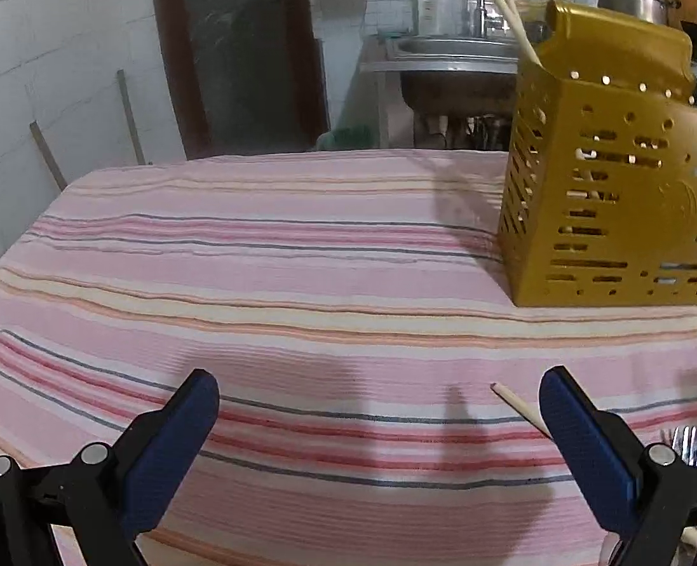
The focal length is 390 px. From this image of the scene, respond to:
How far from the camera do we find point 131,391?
0.592 feet

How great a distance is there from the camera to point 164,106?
1.413 meters

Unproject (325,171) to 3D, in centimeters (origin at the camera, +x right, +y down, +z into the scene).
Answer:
(-2.1, -9.7, 33.5)

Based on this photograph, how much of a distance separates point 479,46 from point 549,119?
1.060m

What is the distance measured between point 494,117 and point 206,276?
91.4 centimetres

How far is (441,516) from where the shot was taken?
0.130 meters

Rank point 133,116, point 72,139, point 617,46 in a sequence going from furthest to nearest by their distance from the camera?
point 133,116 > point 72,139 > point 617,46

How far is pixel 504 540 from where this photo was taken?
117 millimetres

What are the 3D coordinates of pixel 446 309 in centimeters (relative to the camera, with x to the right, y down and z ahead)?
(5.3, 1.4, 20.9)

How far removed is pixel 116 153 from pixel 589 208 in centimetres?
170.2

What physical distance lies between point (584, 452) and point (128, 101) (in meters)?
1.840

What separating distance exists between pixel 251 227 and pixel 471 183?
0.580 ft

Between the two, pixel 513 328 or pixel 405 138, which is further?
pixel 405 138

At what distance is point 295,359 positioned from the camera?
0.192 metres

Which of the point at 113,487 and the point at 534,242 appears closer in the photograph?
the point at 113,487

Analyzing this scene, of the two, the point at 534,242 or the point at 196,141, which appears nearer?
the point at 534,242

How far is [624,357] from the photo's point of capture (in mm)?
167

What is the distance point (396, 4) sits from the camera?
1.099 metres

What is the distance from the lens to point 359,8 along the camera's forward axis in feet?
3.684

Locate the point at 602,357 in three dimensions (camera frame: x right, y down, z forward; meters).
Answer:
(0.130, 0.041, 0.170)

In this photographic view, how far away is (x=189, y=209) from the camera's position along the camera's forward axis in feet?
1.004

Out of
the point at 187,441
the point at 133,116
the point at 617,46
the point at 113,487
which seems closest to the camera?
the point at 113,487
